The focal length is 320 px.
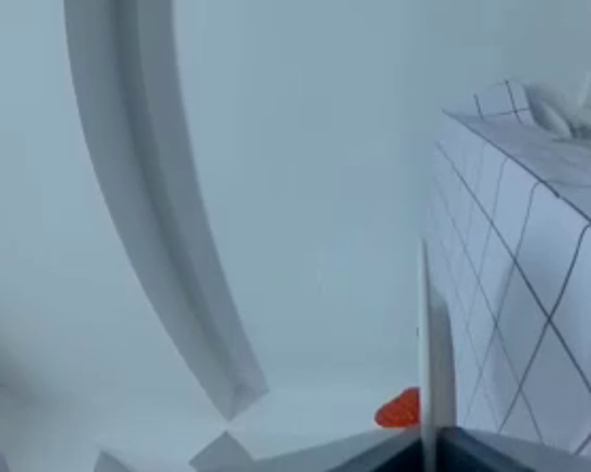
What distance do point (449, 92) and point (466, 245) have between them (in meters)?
0.406

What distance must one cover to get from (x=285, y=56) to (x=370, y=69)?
0.170m

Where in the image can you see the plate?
[428, 341]

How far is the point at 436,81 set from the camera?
572mm

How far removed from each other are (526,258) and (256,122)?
651 millimetres

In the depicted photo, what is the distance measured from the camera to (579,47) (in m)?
0.433

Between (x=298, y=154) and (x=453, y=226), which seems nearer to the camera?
(x=453, y=226)

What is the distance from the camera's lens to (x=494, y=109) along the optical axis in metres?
0.509

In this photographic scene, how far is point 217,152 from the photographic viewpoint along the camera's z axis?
779 mm

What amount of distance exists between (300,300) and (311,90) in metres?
0.581

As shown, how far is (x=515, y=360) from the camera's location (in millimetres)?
173

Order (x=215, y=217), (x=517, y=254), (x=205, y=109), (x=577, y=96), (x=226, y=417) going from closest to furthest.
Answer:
(x=517, y=254) → (x=577, y=96) → (x=205, y=109) → (x=215, y=217) → (x=226, y=417)

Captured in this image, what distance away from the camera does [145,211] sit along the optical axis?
876mm

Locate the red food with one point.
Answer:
[398,411]

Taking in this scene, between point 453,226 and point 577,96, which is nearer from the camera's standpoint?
point 453,226

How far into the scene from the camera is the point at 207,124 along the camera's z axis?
752 mm

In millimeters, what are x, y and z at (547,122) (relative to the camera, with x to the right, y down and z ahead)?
(457, -240, 472)

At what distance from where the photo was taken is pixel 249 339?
112.3 centimetres

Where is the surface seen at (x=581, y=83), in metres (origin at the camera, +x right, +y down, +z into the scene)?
(0.559, -0.353, 0.464)
